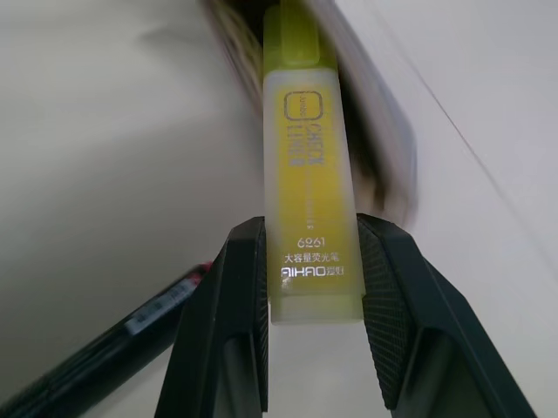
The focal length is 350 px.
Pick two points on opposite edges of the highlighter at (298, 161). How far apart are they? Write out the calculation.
Real span ≈ 2.4 cm
Endpoints: (264, 163), (348, 159)
Span in pixels = sqrt((348 - 264)^2 + (163 - 159)^2) = 84 px
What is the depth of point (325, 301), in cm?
8.2
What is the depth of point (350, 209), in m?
0.091
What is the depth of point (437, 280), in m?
0.065
